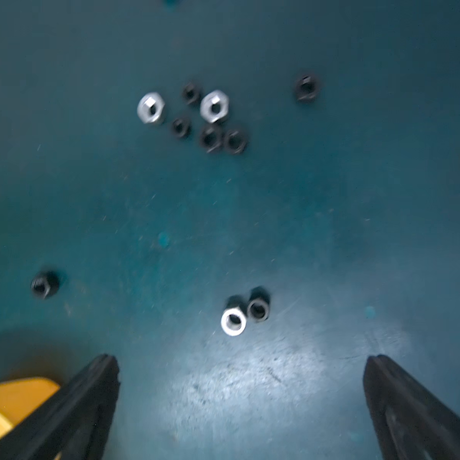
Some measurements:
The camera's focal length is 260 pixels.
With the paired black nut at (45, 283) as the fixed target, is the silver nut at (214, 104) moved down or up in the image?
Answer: down
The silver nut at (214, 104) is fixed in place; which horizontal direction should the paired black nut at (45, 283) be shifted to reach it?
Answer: right
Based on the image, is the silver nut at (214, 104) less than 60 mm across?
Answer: yes
